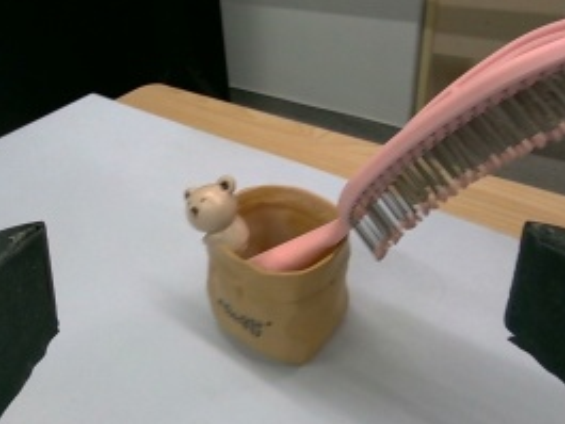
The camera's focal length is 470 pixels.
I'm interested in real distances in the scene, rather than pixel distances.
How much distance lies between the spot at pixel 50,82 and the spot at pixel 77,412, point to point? 1.27 m
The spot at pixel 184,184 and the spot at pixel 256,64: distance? 1.37 m
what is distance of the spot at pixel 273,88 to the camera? 1.71 m
